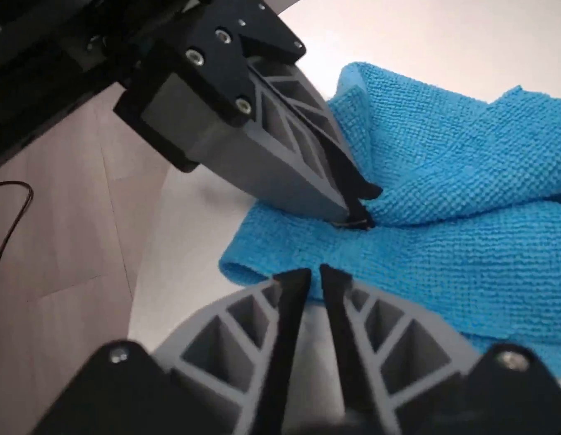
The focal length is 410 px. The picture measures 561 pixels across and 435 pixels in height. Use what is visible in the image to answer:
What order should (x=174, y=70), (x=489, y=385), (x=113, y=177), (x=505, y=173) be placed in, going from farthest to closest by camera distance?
(x=113, y=177), (x=505, y=173), (x=174, y=70), (x=489, y=385)

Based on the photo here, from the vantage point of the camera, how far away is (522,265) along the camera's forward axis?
0.385 ft

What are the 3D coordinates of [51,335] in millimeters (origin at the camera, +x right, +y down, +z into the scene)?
(-541, 283, 951)

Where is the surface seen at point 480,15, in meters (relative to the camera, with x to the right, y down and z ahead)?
(0.163, -0.163, 0.292)

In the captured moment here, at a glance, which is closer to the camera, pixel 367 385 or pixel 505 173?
pixel 367 385

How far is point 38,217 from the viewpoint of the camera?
119.6 cm

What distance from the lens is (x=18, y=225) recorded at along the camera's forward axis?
1174mm

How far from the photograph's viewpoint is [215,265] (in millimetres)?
146

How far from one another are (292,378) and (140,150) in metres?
1.39

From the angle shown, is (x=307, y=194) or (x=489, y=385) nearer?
(x=489, y=385)

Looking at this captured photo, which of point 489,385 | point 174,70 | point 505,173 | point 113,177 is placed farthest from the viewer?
point 113,177

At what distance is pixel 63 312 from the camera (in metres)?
0.99

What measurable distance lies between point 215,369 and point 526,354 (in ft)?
0.21

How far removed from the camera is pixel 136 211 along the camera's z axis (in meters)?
1.21

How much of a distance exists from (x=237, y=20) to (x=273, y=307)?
0.09m

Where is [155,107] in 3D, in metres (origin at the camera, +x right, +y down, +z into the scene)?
(-0.038, -0.032, 0.119)

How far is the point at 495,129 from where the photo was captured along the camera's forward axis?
0.485ft

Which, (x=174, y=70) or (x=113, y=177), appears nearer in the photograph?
(x=174, y=70)

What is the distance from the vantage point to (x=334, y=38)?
26.6 centimetres

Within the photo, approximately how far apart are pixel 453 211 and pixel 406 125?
5.0 centimetres

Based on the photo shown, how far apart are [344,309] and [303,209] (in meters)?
0.05

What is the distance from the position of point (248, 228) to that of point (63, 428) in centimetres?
9.2

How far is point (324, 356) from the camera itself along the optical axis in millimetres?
123
